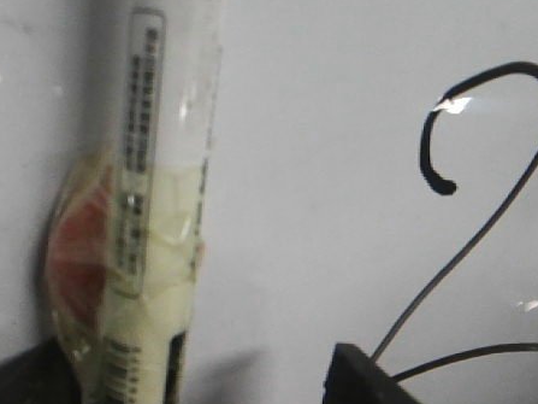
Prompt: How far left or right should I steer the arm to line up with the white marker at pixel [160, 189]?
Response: 6 millimeters left

